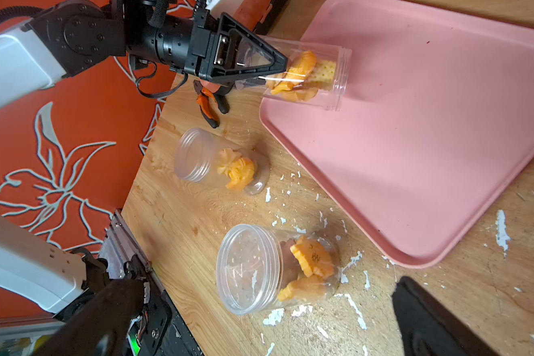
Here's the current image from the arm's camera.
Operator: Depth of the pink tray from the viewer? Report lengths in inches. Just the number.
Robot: 10
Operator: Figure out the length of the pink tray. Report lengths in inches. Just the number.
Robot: 12
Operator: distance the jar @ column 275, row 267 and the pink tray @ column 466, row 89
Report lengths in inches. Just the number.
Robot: 9
